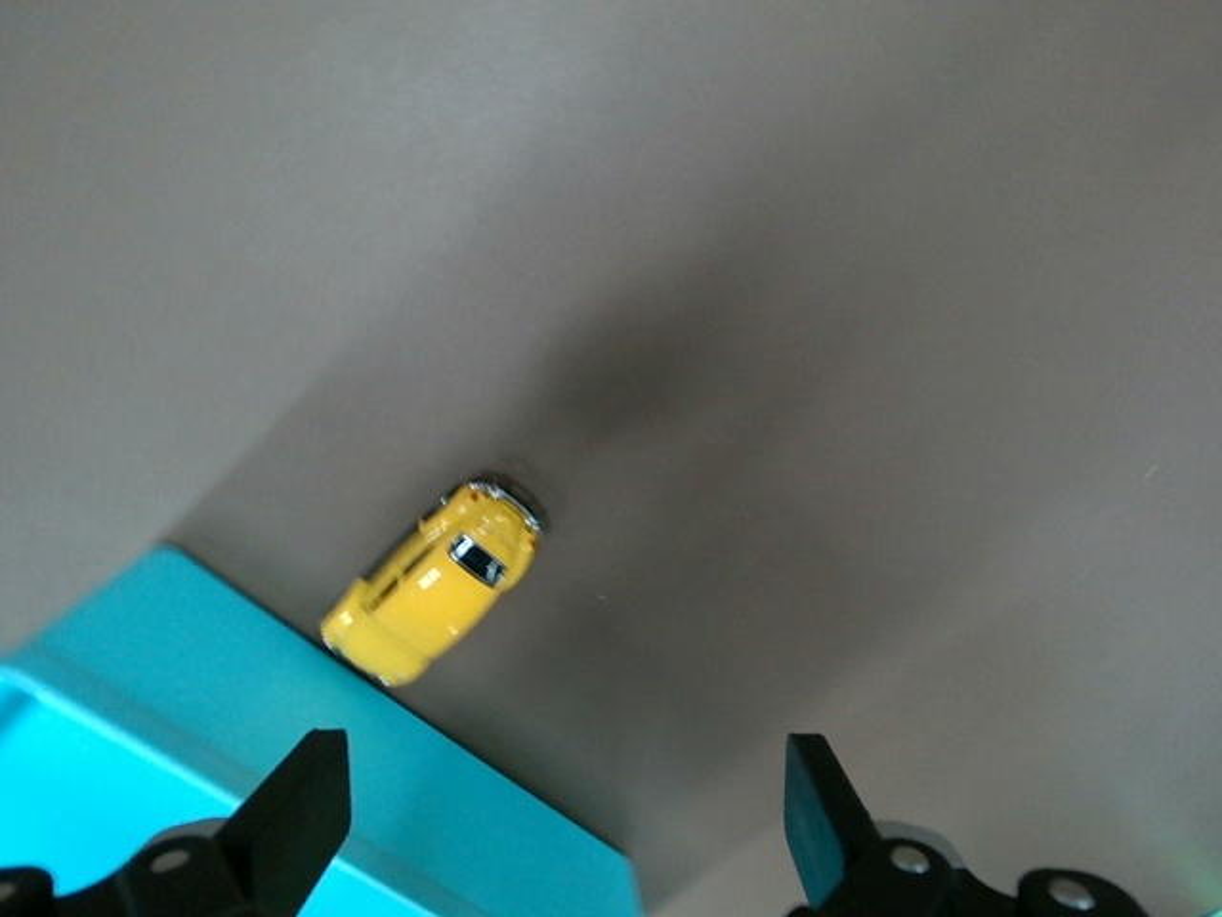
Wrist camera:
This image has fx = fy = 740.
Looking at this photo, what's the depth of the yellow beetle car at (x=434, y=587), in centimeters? I'd estimate 30.4 centimeters.
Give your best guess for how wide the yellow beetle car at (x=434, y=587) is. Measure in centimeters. I'd estimate 4.8 centimeters.
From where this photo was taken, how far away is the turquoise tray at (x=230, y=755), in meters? The turquoise tray at (x=230, y=755) sits about 0.263 meters away.
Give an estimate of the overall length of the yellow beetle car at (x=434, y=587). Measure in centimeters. Around 10.4 centimeters long.
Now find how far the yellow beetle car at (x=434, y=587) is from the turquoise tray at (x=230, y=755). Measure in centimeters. 9.3 centimeters
